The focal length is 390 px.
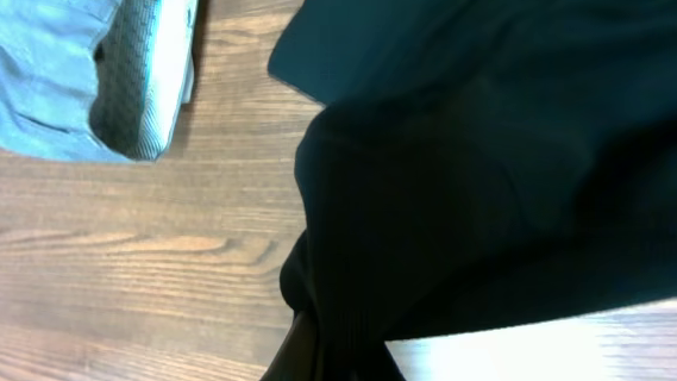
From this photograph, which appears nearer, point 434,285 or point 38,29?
point 38,29

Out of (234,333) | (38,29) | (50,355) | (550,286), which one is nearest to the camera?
(38,29)

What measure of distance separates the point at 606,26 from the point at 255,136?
0.219 metres

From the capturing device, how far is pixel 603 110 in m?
0.210

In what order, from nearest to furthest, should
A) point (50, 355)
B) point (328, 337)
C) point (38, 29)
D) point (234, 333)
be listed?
point (328, 337) < point (38, 29) < point (234, 333) < point (50, 355)

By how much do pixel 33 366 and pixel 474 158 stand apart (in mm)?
540

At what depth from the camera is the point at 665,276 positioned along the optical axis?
0.721 ft

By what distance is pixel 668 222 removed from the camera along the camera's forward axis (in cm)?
21.2

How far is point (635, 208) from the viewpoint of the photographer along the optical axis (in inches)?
8.50

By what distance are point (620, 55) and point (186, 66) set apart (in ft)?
0.828

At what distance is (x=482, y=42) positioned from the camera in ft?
0.706

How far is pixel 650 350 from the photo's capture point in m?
0.242

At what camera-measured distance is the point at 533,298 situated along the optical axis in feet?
0.788

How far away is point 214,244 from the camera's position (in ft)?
1.041

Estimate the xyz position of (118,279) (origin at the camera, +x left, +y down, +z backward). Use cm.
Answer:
(20.8, 8.4, -36.4)

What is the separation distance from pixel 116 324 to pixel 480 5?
0.420 metres

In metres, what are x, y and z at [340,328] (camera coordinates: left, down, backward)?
(0.000, 0.027, -0.076)

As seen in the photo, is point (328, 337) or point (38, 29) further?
point (38, 29)

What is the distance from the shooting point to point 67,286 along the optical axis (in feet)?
1.279

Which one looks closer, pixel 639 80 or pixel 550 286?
pixel 639 80

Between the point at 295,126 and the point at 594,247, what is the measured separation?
19.9 cm

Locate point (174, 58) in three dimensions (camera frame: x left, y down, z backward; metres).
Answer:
(0.104, -0.083, -0.242)

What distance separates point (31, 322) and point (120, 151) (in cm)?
33.4
